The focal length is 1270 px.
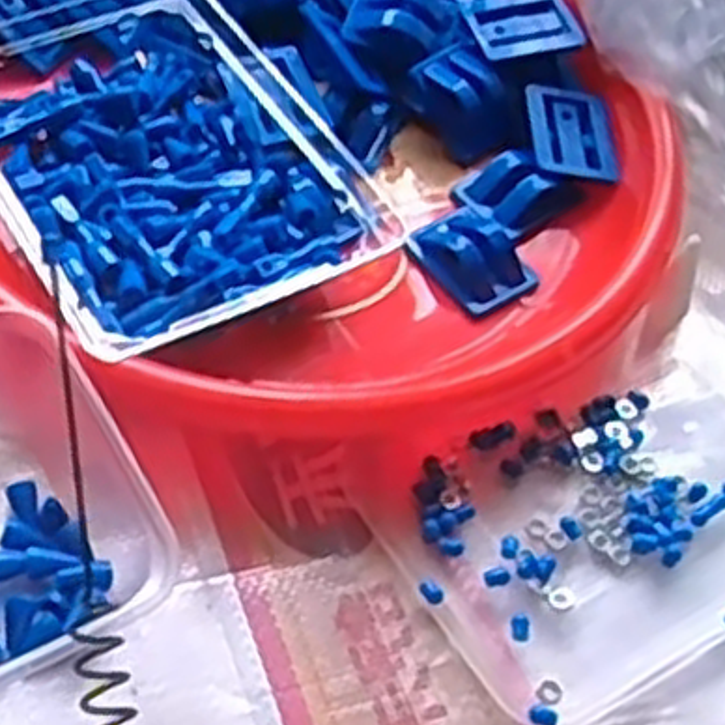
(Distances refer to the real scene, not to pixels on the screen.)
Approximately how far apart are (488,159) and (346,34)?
0.263 feet

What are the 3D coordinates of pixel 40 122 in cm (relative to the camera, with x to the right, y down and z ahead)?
(-12.4, -9.2, 47.4)

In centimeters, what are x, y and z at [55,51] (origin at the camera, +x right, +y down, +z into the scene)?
(-12.9, -13.0, 51.4)

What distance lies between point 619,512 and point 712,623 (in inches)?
1.67

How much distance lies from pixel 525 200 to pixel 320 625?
0.629 ft

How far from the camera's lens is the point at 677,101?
49.6 centimetres

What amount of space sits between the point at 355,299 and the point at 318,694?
0.501ft

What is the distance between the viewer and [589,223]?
503mm

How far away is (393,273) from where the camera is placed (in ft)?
1.555

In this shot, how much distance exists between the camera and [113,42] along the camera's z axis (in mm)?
516

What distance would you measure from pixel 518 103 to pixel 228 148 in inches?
4.75

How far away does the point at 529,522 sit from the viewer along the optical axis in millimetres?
420

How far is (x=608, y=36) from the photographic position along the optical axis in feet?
1.687

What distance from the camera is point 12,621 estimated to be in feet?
1.217

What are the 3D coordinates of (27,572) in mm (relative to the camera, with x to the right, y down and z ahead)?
(-101, 63, 380)

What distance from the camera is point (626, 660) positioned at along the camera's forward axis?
401 mm

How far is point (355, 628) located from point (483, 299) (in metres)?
0.134

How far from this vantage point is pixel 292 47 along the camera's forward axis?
51.0 centimetres
